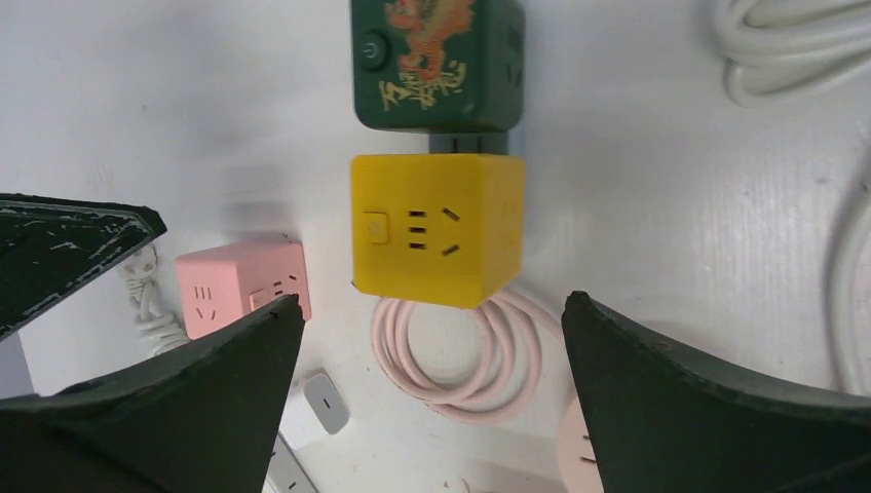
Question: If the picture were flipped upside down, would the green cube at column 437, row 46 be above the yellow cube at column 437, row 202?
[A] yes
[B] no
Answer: [B]

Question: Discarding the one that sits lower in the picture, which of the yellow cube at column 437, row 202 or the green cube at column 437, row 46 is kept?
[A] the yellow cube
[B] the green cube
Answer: [B]

